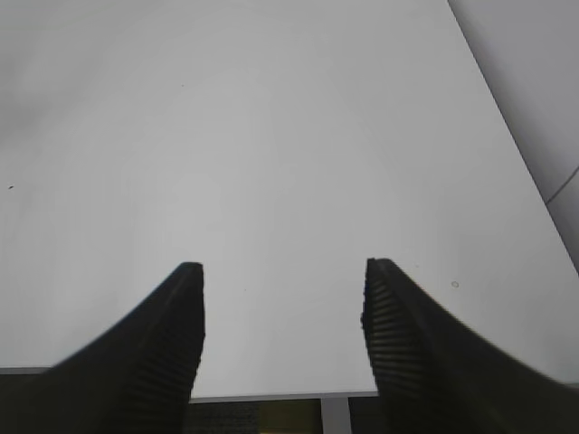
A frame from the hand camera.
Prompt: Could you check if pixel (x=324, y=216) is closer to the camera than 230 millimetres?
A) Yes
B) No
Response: B

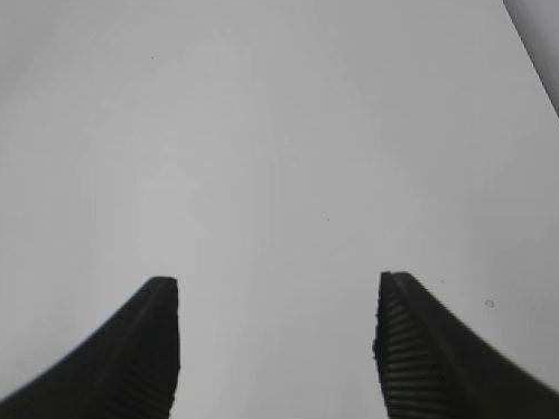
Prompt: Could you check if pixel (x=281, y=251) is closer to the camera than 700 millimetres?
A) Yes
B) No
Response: A

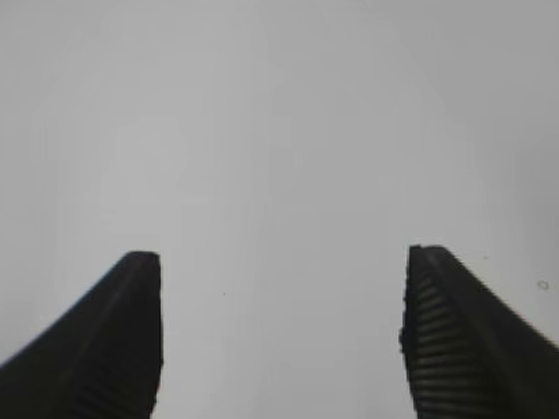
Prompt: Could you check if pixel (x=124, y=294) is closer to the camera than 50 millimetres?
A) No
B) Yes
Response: A

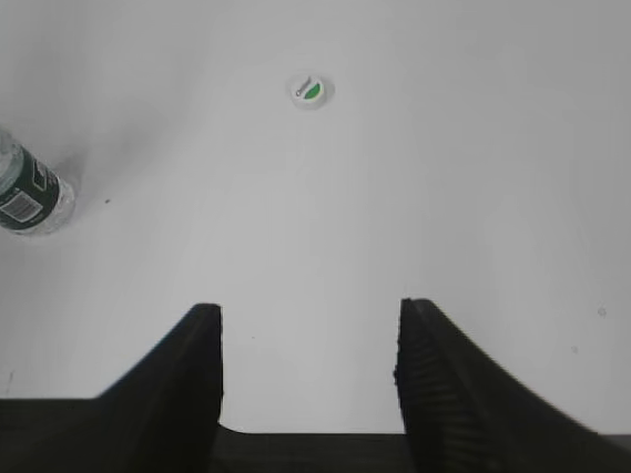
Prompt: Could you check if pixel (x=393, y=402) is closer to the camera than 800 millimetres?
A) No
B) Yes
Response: B

